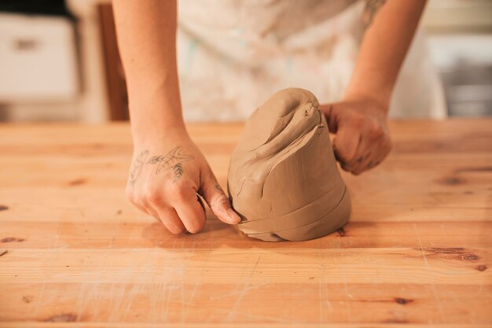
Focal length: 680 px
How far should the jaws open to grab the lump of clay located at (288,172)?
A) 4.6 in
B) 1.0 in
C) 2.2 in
A)

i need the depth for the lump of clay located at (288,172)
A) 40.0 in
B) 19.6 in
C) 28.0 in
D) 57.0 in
C)

